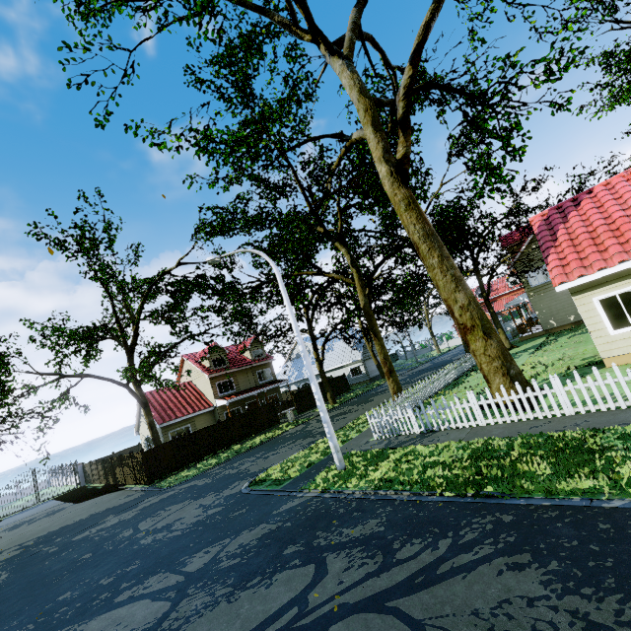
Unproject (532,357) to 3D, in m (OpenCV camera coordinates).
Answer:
(12.77, 2.46, 18.53)

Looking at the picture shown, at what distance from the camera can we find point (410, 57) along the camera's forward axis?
1177 cm

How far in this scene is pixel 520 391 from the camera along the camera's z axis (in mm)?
9211

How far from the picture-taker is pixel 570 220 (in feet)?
42.1

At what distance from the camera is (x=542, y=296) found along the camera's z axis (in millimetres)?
26562

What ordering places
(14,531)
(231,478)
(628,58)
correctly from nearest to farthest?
(231,478) → (14,531) → (628,58)

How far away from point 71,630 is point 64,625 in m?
0.50

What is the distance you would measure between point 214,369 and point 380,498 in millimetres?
26809

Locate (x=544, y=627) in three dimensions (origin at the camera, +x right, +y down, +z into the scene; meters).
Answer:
(2.48, 3.37, 3.41)

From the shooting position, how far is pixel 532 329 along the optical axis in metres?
30.4

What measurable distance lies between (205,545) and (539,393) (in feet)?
33.1

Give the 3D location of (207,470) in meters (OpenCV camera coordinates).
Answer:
(-6.45, 9.27, 18.84)

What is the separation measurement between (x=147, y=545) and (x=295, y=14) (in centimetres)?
2398

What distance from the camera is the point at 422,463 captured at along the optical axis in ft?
28.6

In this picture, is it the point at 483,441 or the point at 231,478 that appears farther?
the point at 231,478

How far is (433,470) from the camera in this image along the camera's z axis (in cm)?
813

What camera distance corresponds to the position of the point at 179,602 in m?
6.20

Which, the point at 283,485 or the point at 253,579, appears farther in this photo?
the point at 283,485

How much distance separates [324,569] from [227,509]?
630cm

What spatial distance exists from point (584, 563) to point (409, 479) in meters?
4.20

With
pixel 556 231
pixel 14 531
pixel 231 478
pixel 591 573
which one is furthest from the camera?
pixel 14 531

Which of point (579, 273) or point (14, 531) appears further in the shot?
point (14, 531)

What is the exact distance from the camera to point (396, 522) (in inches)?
254
